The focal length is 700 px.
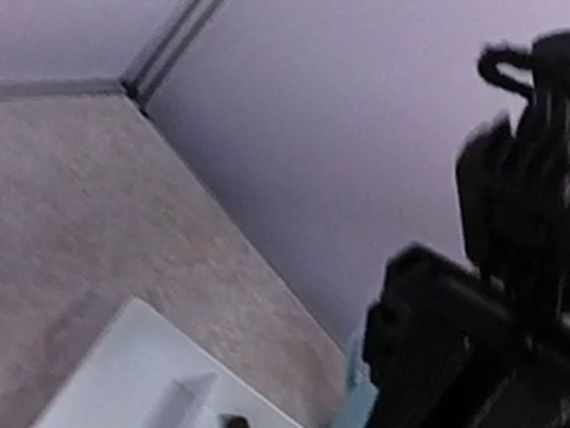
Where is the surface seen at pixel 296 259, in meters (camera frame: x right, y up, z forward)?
(0.013, -0.050, 0.774)

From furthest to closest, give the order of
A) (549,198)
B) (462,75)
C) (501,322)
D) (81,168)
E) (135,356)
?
(462,75)
(81,168)
(135,356)
(501,322)
(549,198)

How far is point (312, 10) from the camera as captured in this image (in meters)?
0.725

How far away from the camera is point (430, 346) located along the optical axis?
19.9 cm

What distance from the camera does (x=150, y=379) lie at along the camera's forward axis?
465mm

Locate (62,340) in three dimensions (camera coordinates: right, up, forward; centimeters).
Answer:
(-14.8, -8.2, 44.2)

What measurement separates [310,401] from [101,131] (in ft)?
1.066

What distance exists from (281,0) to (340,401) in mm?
425

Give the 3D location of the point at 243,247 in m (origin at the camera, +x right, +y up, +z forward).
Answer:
(-0.041, -0.033, 0.682)

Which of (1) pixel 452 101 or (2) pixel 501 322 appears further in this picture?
(1) pixel 452 101

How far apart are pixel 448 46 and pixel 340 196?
0.195 meters

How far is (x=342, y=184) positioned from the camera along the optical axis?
0.736 m

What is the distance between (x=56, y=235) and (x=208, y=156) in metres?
0.319

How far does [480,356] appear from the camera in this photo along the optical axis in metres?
0.196

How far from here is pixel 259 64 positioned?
76.3cm

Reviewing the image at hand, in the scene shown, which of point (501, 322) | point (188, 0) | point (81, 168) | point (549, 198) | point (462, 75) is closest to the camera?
point (549, 198)

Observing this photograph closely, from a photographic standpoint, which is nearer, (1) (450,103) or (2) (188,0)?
(1) (450,103)

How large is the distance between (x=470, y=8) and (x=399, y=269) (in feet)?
1.622

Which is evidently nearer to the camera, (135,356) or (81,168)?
(135,356)

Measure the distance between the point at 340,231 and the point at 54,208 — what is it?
322 mm

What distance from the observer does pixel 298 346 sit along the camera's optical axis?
2.052 feet

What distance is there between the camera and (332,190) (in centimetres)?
74.3

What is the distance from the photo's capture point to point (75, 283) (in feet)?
1.611
